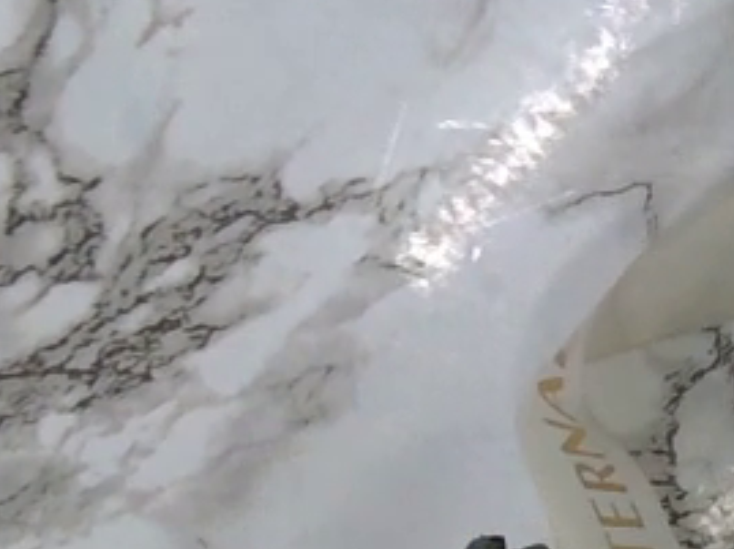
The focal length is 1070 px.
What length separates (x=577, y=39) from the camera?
0.543 feet

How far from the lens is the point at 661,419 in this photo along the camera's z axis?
0.579ft

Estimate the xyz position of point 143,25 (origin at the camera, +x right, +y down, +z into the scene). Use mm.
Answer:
(-35, -40, 191)

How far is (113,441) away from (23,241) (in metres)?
0.041

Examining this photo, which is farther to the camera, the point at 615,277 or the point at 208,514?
the point at 208,514

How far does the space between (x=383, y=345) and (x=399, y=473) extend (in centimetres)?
2.5

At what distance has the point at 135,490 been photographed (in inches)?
8.69

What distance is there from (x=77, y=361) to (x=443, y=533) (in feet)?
0.254

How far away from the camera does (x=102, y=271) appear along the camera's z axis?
0.683 feet

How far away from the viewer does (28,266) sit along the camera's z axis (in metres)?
0.214

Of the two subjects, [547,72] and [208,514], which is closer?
[547,72]

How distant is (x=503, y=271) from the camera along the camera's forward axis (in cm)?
18.0

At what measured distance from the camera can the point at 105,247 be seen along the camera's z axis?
0.677ft

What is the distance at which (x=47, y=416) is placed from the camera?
0.731 ft

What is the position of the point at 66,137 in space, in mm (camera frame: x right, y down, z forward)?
(-51, -23, 203)

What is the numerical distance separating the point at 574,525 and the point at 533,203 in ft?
0.182

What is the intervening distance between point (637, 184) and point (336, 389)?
0.066m

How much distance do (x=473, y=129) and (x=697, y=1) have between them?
0.040 metres

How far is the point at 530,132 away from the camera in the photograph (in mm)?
172

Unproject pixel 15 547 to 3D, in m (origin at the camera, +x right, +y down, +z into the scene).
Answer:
(-0.074, 0.059, 0.237)

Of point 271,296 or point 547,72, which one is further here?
point 271,296
